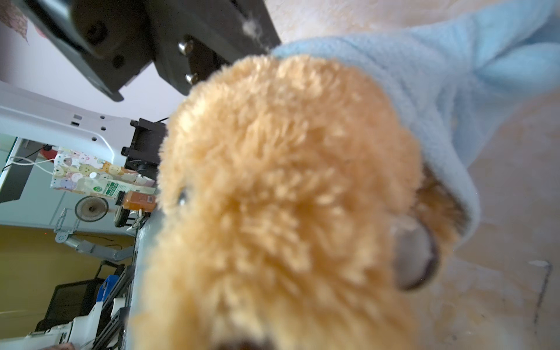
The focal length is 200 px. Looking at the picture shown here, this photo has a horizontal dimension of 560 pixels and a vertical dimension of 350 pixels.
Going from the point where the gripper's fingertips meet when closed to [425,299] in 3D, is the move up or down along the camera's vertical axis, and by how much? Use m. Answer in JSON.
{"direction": "down", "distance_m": 0.033}

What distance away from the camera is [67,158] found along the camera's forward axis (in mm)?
602

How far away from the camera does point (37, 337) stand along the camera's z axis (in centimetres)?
63.5

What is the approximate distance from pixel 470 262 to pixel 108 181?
0.842 meters

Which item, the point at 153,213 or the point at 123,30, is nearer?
the point at 123,30

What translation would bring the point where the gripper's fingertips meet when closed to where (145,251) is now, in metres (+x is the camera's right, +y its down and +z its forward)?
(-0.383, 0.194, 0.503)

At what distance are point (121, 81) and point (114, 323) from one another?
0.737 m

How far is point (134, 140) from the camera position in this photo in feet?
1.011

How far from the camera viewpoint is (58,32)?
0.226 feet

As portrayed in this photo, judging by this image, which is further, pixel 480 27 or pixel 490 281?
pixel 490 281

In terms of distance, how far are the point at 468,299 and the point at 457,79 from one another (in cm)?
12.8

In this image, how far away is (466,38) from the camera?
2.47 inches

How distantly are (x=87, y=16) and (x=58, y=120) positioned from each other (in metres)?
0.298

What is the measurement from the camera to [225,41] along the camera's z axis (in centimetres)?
7.5

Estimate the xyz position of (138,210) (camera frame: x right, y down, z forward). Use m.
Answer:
(-0.426, 0.133, 0.626)

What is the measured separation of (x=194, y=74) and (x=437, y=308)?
0.198 m

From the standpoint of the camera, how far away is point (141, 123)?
0.314 meters

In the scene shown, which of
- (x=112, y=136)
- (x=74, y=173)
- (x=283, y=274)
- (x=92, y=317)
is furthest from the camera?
(x=92, y=317)

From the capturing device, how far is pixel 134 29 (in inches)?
3.10

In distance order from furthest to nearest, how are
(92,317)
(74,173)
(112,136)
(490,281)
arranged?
(92,317) → (74,173) → (112,136) → (490,281)

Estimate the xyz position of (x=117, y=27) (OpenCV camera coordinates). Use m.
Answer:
(-0.057, -0.047, 0.072)

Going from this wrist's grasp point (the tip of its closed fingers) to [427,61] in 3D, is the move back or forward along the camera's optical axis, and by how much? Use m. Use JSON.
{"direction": "back", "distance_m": 0.033}

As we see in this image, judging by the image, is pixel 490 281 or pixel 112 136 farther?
pixel 112 136

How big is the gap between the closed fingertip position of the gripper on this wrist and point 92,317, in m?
0.965

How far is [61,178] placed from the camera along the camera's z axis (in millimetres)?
629

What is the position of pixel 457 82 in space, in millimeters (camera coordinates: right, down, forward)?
(63, -26, 66)

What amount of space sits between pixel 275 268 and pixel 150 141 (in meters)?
0.349
